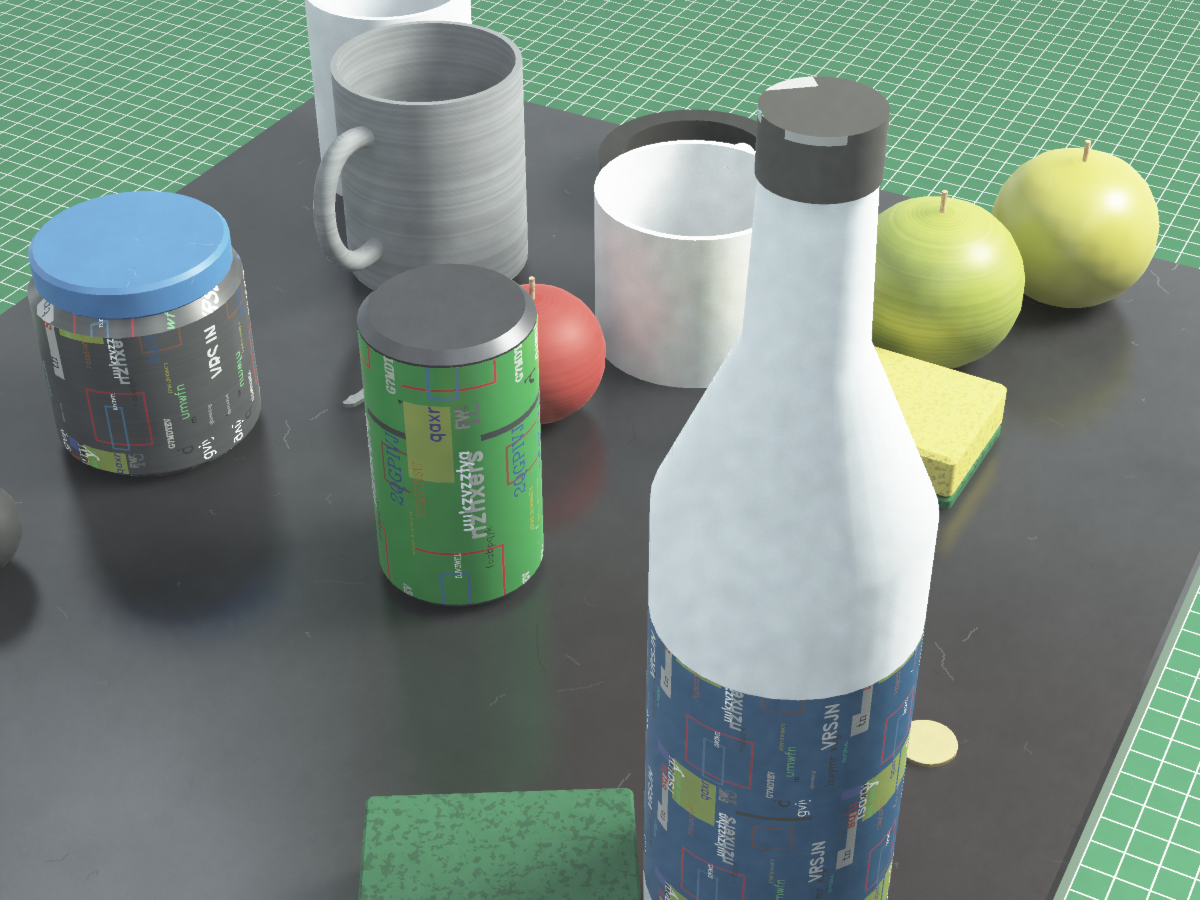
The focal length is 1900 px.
> From the camera's viewpoint, is the jar at pixel 144,332 closer in than the spot at 908,623? Format: JSON
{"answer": false}
> So how far away from us is the coin at pixel 931,744 in this picture (cm)? Format: JSON
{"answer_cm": 68.3}
> Camera-to-bottle at pixel 790,550 range (cm)? Format: JSON
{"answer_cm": 46.9}
> depth of the spot at 1084,515
(in cm) Format: JSON
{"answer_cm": 79.0}
> please estimate depth for the mug at pixel 425,152
(in cm) Format: JSON
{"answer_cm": 87.1}
